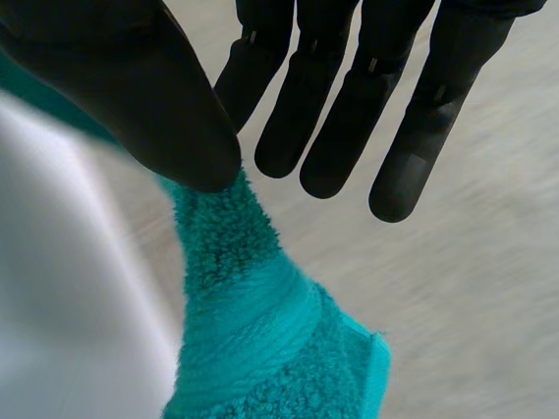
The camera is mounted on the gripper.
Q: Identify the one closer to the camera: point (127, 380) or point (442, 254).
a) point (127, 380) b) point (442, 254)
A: a
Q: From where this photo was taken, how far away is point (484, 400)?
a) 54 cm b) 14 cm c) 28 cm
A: a
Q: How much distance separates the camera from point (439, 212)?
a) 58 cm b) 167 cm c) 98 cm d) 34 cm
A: a
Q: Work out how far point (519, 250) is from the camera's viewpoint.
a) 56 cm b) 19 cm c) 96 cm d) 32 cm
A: a
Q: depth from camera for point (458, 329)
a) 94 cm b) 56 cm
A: b
